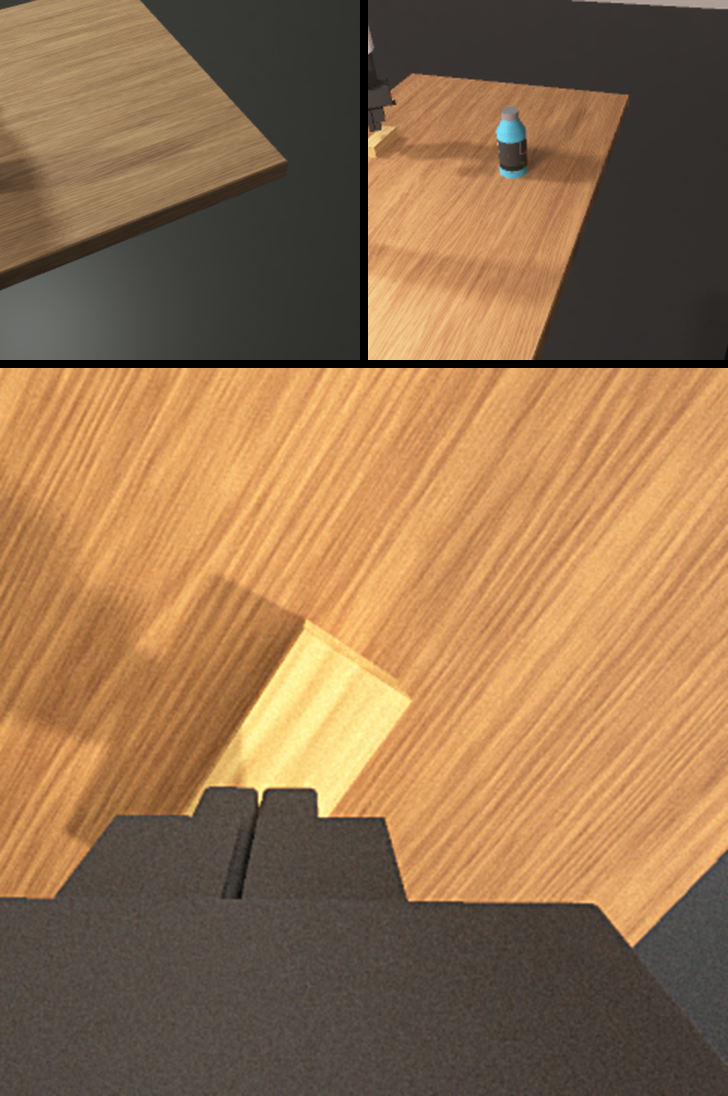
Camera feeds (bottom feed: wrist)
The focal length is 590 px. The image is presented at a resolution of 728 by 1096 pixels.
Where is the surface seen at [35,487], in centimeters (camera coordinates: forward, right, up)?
(13.7, -7.9, 5.9)

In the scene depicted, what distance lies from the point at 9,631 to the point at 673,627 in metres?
0.170

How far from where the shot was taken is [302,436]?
139mm

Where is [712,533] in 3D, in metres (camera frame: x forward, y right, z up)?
(0.153, 0.084, 0.048)

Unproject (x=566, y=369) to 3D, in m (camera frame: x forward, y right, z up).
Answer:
(0.140, 0.046, 0.083)

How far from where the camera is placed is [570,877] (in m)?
0.177

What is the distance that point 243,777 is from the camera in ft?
0.445

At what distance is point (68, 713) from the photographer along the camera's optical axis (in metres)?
0.153

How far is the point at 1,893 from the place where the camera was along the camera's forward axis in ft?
0.544

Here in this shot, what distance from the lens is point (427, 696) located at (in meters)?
0.159

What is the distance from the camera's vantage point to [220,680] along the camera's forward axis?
15.3 centimetres

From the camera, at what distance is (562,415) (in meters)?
0.143

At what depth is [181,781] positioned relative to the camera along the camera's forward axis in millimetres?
160
